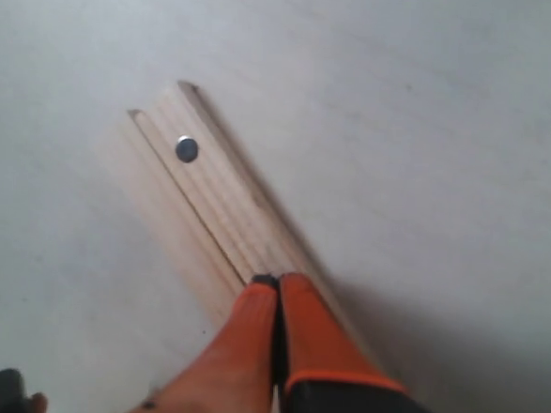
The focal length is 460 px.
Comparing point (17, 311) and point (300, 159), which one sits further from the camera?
point (17, 311)

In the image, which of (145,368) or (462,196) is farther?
(145,368)

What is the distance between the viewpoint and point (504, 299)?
11.3 centimetres

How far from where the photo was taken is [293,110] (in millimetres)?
123

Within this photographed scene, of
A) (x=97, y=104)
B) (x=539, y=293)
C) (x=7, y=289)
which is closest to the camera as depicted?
(x=539, y=293)

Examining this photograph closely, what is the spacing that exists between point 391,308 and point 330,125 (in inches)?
2.00

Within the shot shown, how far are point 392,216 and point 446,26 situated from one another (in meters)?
0.047

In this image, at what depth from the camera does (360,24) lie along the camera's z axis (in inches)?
4.44

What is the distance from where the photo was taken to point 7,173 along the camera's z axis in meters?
0.164

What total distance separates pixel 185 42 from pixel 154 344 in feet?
0.313

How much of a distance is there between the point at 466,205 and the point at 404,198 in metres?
0.015

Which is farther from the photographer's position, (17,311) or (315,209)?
(17,311)

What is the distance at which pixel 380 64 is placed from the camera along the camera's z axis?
0.370ft

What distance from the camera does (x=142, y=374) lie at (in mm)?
158

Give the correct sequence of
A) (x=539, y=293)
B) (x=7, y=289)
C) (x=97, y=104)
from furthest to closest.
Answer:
(x=7, y=289), (x=97, y=104), (x=539, y=293)

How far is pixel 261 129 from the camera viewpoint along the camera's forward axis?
127 millimetres

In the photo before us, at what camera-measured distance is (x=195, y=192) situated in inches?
5.13

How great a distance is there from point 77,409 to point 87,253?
0.194 feet

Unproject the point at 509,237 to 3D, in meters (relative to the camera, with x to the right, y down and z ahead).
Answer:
(0.055, 0.007, 0.110)

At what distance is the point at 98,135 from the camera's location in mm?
147

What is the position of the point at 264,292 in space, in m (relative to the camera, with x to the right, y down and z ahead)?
(-0.002, 0.019, 0.104)

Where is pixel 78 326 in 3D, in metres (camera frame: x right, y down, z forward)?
(-0.068, 0.041, 0.164)

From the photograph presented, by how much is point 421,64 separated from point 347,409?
8.0 cm
